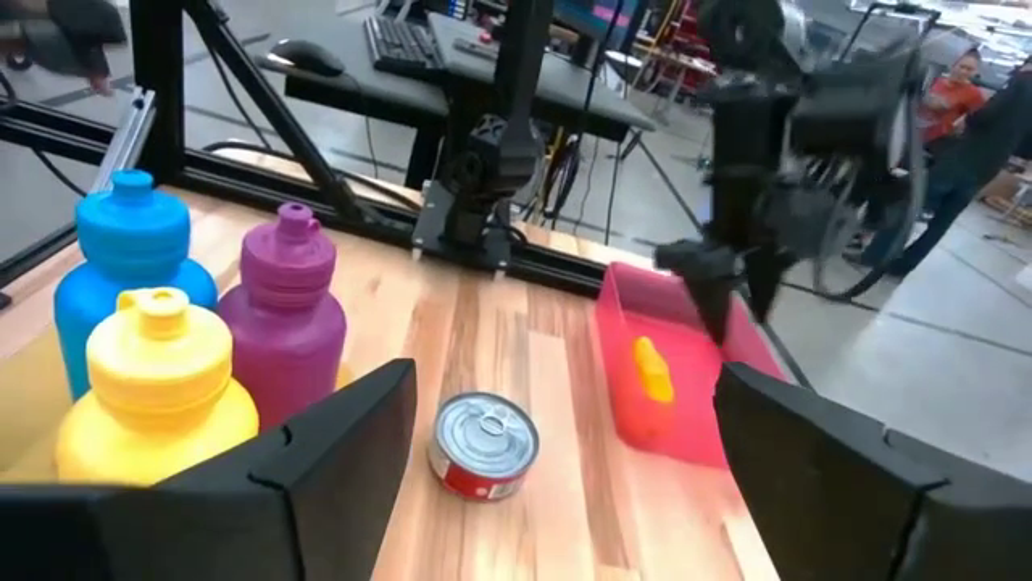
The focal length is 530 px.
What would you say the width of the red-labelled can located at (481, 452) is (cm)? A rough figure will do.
Roughly 8 cm
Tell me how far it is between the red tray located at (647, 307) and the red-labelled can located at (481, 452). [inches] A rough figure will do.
Roughly 15 in
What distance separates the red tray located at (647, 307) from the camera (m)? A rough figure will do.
Roughly 0.71 m
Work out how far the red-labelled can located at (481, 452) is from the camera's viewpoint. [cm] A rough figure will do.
Roughly 40 cm
